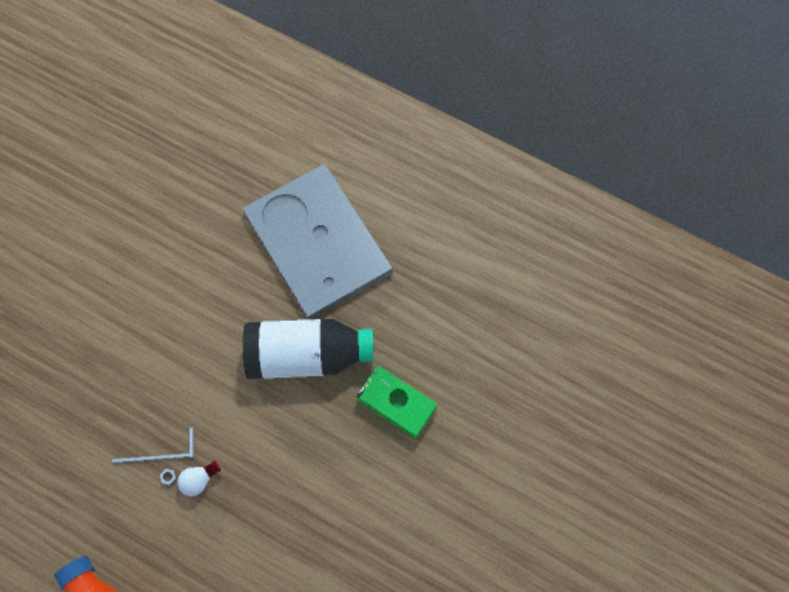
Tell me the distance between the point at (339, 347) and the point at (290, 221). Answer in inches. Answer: 6
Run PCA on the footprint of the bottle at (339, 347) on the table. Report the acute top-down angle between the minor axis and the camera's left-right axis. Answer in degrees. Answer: 87
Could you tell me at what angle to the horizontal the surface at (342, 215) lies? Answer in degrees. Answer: 0
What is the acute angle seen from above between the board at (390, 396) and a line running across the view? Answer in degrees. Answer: 34
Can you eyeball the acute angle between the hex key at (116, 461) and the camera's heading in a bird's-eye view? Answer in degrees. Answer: 86
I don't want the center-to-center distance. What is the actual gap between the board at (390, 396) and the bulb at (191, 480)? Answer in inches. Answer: 5
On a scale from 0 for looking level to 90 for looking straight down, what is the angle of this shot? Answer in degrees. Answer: 72
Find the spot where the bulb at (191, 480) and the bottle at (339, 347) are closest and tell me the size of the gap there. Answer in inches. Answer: 3
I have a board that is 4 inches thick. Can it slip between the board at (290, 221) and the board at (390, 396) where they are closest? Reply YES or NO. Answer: NO.
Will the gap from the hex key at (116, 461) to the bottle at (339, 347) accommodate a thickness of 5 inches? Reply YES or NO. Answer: NO.
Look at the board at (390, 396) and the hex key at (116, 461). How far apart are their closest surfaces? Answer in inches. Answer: 6
